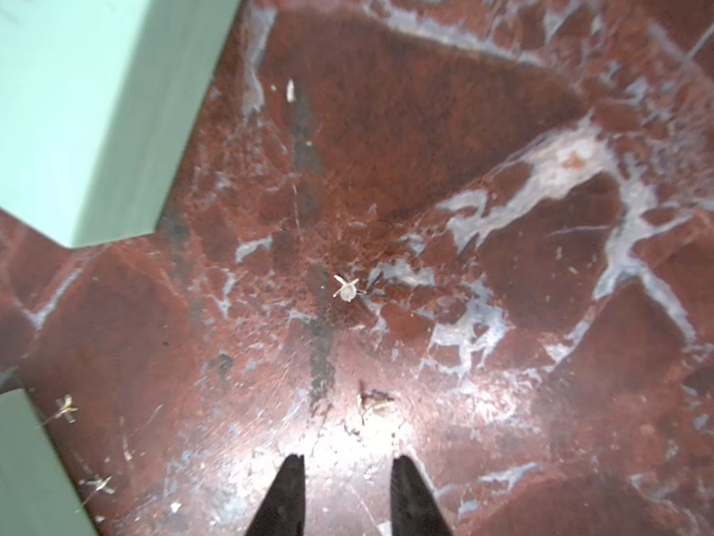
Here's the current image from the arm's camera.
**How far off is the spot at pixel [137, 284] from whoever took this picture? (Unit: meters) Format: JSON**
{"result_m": 0.129}

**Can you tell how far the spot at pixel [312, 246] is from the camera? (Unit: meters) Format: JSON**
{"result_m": 0.122}

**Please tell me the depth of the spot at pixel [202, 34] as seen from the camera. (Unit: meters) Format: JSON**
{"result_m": 0.098}

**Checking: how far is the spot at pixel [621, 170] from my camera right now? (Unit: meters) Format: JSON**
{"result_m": 0.111}

